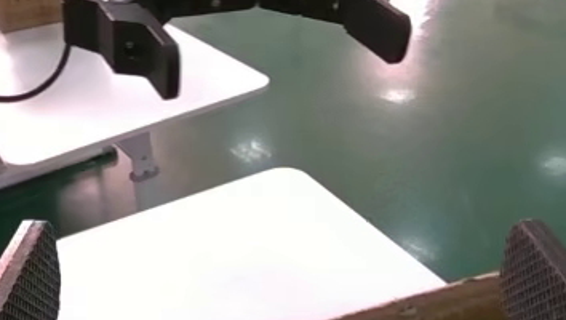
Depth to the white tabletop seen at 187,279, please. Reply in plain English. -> Along the camera's viewing axis, the white tabletop seen at 187,279 is 0.98 metres out.
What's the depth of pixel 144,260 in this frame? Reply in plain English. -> The range from the camera to pixel 144,260 is 1.02 metres.
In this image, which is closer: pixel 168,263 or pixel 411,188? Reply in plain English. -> In this photo, of pixel 168,263 and pixel 411,188, the one closer to the camera is pixel 168,263.
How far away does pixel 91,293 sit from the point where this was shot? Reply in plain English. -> Along the camera's viewing axis, pixel 91,293 is 0.95 metres out.
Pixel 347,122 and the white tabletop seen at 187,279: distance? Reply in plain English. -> A straight line from pixel 347,122 to the white tabletop seen at 187,279 would be 1.96 metres long.
